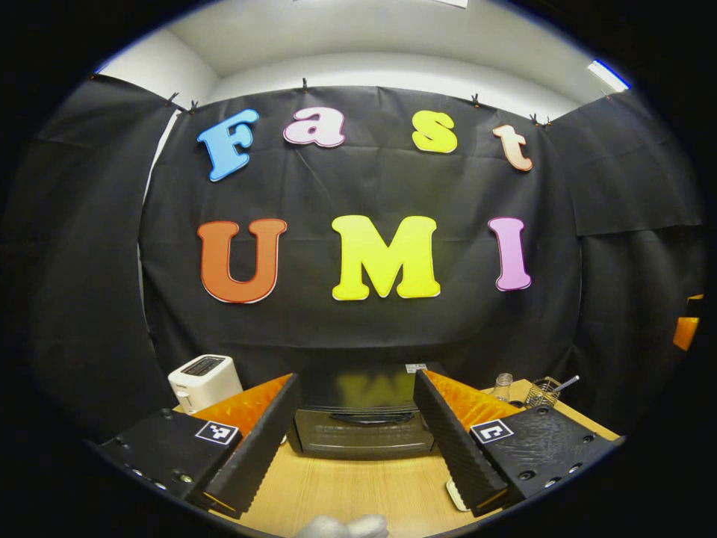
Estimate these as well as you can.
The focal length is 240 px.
[request] Less than 300 millimeters between the lens and the point at [334, 109]? (yes/no)
[reply] No
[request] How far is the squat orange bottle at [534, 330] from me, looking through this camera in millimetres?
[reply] Not found
[request] What is the depth value of the point at [376, 106] in millimetres?
[reply] 767 millimeters
[request] Give the pixel coordinates of a black cloth wall.
[reply] [362, 329]
